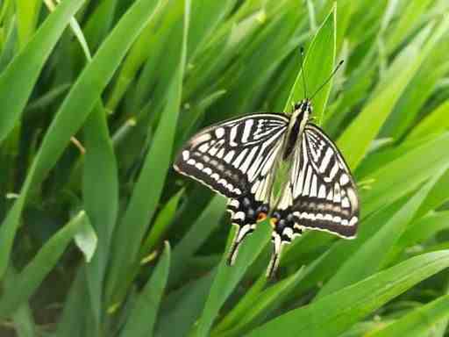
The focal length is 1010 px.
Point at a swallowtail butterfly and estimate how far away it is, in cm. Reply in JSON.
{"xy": [254, 173], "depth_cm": 41.1}
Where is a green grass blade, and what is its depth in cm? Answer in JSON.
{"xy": [100, 196], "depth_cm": 43.4}
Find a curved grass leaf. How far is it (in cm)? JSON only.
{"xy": [317, 68], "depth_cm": 39.8}
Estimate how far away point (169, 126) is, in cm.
42.1
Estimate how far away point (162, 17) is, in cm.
47.8
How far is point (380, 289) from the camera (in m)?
0.375
